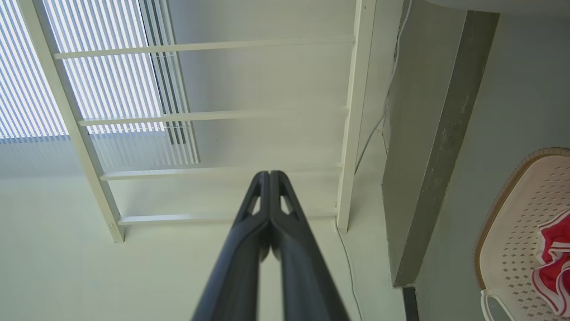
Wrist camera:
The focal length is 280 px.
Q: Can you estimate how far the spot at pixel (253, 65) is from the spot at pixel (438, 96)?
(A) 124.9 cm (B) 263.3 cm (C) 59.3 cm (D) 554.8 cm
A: (C) 59.3 cm
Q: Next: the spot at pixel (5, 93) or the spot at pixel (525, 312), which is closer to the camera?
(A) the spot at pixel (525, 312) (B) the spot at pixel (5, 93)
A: (A) the spot at pixel (525, 312)
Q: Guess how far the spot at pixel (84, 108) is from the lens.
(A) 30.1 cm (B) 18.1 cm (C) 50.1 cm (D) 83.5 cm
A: (D) 83.5 cm
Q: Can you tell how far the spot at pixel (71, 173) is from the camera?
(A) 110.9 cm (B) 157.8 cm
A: (A) 110.9 cm
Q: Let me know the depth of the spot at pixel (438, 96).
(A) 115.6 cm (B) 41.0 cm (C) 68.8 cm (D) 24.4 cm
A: (C) 68.8 cm
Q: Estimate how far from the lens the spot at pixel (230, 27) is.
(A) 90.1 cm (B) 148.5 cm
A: (A) 90.1 cm
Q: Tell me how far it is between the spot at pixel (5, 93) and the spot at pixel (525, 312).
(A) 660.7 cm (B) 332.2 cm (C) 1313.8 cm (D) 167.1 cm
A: (D) 167.1 cm
